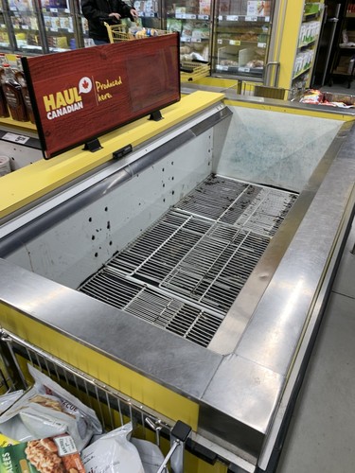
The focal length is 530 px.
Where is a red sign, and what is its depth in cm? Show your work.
Position in the image: (100, 89)
Edges: (36, 112), (178, 59)
Size in the image = sqrt((178 - 36)**2 + (112 - 59)**2) = 152 px
Physical size ~ 72.0 cm
Depth = focal length * physical size / size in the image = 530 * 72.0 / 152 = 251.1 cm
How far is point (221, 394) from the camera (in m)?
1.60
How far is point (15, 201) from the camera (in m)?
2.19
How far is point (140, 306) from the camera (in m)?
2.53
